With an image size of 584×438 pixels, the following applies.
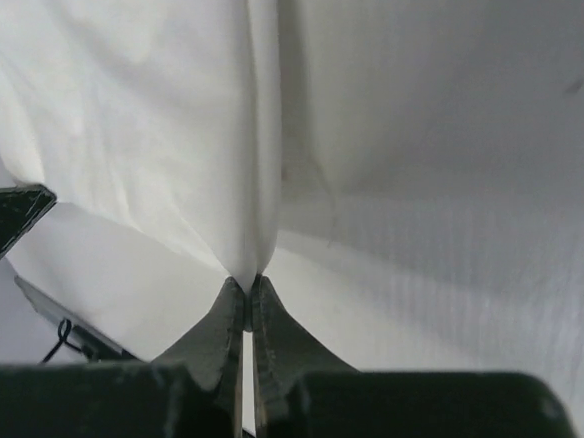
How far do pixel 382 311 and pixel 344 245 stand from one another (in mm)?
29

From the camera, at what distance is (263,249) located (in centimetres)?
15.2

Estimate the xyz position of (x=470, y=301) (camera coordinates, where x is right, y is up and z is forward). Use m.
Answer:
(0.053, -0.025, 0.133)

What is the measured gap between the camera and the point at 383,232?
0.453 feet

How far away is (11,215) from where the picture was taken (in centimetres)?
26.2

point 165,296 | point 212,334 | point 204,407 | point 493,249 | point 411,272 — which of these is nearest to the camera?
point 204,407

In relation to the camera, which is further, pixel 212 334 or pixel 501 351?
pixel 501 351

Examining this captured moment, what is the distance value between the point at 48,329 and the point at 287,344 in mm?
823

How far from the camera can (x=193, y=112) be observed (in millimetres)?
159

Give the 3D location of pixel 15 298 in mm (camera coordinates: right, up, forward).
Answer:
(-487, -139, 710)

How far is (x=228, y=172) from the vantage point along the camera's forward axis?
16.3cm

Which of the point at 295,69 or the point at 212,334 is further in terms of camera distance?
the point at 295,69

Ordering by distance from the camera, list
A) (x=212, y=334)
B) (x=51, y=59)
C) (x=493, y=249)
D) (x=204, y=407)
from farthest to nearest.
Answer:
1. (x=51, y=59)
2. (x=493, y=249)
3. (x=212, y=334)
4. (x=204, y=407)

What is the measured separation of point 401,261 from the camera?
14.1 centimetres

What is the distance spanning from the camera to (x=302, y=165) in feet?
0.467

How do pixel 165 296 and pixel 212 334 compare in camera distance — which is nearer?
pixel 212 334

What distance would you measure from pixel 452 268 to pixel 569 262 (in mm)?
29

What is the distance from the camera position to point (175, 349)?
82 mm

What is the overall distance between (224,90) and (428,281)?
90mm

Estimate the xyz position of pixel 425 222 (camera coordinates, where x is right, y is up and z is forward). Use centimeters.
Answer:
(3.7, -0.1, 12.7)

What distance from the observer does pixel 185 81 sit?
153 mm

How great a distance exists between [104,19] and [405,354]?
0.174 metres

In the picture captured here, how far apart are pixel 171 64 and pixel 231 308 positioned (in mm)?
96
